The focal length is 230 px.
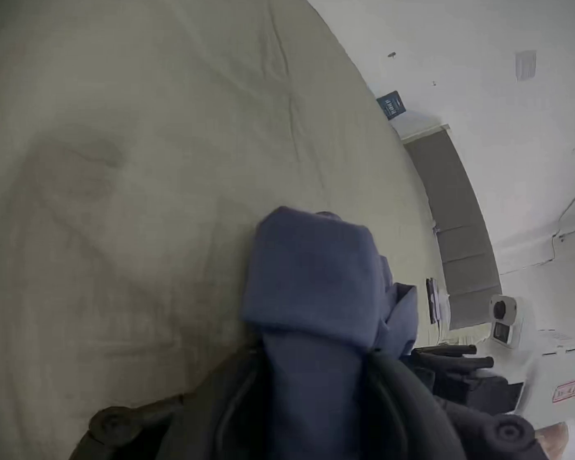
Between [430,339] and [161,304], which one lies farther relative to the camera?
[430,339]

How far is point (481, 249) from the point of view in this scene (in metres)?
0.84

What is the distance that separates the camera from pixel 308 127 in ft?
0.70

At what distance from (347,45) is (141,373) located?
1192mm

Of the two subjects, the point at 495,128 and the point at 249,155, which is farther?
the point at 495,128

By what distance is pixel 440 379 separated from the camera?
11.2 centimetres

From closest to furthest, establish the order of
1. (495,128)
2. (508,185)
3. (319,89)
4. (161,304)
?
(161,304) → (319,89) → (495,128) → (508,185)

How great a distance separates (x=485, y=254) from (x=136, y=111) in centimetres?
124.3

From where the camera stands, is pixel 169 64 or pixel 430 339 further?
pixel 430 339

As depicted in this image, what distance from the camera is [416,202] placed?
31.84 inches

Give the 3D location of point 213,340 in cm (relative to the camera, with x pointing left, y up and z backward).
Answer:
(3.3, -4.7, -9.1)

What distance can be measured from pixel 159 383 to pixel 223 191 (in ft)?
0.30

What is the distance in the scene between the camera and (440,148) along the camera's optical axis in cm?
111.1

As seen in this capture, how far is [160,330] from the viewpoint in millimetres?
75

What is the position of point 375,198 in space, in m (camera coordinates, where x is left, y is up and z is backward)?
(-0.137, 0.051, -0.344)

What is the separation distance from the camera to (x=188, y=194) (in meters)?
0.10

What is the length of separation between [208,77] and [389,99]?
1.28m

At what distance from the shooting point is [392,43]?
76.7cm

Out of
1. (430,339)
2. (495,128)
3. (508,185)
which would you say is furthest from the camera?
(508,185)

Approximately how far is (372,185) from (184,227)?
1.020ft

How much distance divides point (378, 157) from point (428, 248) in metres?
0.50

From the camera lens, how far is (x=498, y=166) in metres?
1.44

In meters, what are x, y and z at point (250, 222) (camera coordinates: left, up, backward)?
(0.020, 0.004, -0.127)
